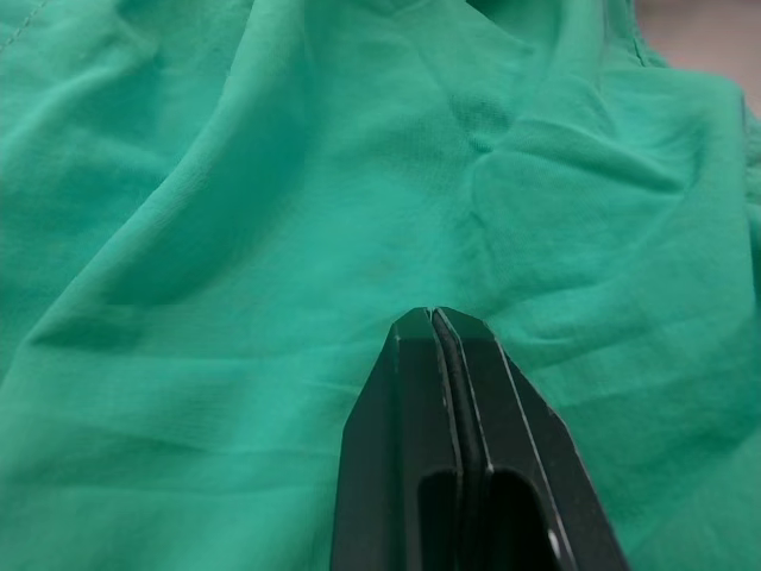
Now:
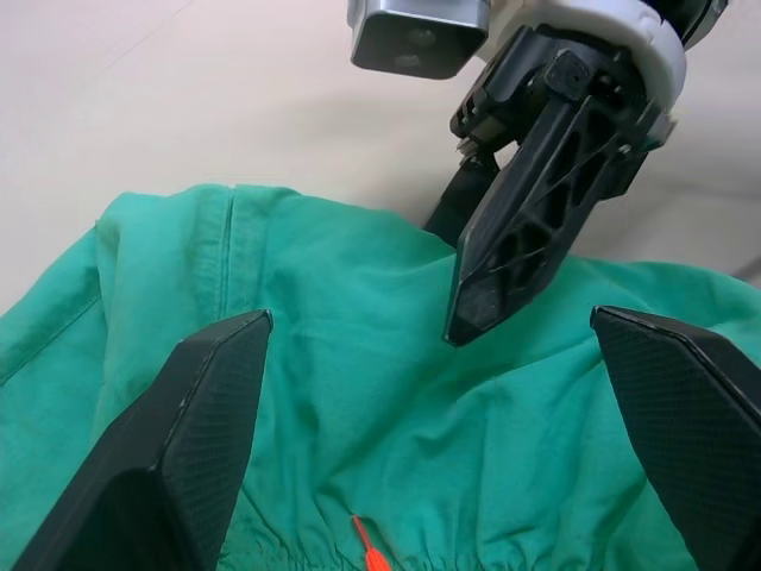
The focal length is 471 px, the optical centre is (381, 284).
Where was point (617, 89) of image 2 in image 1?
out of view
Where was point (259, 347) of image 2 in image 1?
on the gripper
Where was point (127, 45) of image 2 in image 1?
out of view
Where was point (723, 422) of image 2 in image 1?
on the gripper
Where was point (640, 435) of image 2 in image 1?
on the gripper
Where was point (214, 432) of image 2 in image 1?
on the gripper
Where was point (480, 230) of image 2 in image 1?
moved
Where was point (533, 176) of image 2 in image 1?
moved
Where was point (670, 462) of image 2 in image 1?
on the gripper
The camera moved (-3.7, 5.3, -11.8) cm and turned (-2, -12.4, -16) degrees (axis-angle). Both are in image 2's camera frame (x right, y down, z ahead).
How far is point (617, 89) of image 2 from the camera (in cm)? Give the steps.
Same point in image 1: out of view, so can't triangulate
Depth ≈ 13.3 cm
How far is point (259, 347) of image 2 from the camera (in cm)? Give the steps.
Same point in image 1: it moves with the camera, so can't triangulate
Depth ≈ 9.3 cm
